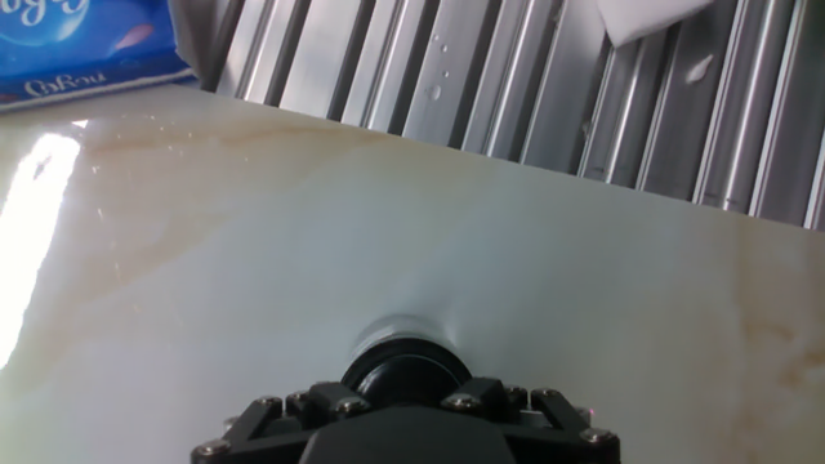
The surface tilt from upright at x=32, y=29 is 86 degrees.
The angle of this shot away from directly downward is 6 degrees.
